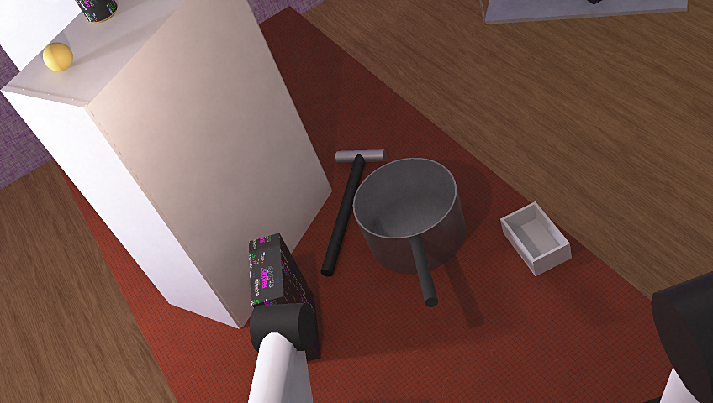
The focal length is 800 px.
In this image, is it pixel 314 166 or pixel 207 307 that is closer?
pixel 207 307

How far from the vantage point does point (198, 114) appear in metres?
1.32

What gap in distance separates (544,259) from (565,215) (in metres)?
1.28

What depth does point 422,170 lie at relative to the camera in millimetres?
1578

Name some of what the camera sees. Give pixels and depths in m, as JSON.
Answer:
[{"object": "tray", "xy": [536, 238], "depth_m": 1.495}, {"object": "ball", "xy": [58, 56], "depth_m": 1.180}]

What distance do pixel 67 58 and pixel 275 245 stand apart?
1.496 feet

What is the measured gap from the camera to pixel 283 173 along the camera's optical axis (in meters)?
1.56

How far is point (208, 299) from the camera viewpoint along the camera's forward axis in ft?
4.94

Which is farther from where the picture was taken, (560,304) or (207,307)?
(207,307)

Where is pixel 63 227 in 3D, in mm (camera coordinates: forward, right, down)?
(3321, -1216, 106)

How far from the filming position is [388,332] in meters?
1.45

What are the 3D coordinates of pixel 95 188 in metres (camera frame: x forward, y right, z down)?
(1.347, -0.439, -0.022)

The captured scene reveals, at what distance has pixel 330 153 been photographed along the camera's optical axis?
1.81m

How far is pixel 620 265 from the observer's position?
8.100 ft

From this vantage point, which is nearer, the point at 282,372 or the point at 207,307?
the point at 282,372

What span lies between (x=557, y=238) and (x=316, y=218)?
1.667ft

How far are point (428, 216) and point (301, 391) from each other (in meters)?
0.60

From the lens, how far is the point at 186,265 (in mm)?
1422
